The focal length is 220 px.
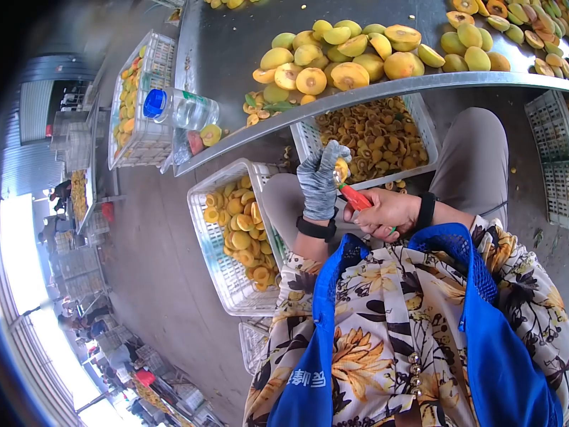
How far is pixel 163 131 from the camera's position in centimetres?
63.6

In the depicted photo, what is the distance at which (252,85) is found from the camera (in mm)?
513

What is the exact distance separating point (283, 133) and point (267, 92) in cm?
41.0

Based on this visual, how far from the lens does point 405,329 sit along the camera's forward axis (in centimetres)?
16.3

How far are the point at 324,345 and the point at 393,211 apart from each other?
19.5 centimetres

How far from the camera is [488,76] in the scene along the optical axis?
19.2 cm

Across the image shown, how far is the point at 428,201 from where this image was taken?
0.257 meters

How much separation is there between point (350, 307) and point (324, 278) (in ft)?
0.188

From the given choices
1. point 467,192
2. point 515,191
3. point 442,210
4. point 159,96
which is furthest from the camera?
point 515,191

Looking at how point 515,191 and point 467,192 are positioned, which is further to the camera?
point 515,191

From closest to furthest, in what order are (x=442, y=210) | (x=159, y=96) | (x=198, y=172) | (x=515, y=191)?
(x=442, y=210), (x=159, y=96), (x=515, y=191), (x=198, y=172)

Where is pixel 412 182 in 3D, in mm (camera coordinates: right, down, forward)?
(435, -113, 654)

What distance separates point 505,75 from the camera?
172mm

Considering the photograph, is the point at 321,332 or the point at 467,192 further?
the point at 467,192

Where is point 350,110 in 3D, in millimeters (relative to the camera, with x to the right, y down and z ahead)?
(218, -363, 679)

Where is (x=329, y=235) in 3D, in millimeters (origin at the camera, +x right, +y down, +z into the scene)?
(76, 36, 359)

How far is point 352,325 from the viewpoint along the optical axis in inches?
8.06

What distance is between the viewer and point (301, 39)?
14.38 inches

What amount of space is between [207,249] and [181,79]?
0.635 m

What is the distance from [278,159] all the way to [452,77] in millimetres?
736

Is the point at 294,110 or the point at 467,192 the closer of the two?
the point at 467,192

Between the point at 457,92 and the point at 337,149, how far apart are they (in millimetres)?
648

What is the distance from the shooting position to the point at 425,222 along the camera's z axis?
10.40 inches
